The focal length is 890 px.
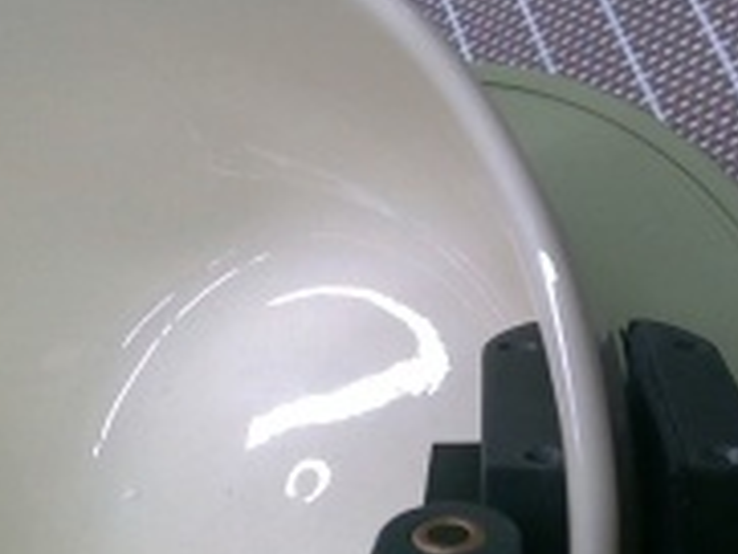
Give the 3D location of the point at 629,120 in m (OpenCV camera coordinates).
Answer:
(0.041, -0.025, 0.136)

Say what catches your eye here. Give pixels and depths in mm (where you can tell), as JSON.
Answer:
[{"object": "green plate", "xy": [699, 262], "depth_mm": 123}, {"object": "cream bowl", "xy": [71, 319]}]

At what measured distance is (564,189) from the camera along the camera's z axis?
13.8 cm

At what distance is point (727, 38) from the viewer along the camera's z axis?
0.135 m

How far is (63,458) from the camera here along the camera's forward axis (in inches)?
7.10

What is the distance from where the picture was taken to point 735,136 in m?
0.130

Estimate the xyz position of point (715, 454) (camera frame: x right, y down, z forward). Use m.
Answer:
(0.029, 0.015, 0.071)

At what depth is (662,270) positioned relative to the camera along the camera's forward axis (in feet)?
0.414

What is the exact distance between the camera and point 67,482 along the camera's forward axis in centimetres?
18.0

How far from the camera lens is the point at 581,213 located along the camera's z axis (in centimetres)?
13.5

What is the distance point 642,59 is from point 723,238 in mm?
37

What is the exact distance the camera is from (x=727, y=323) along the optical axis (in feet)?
0.390
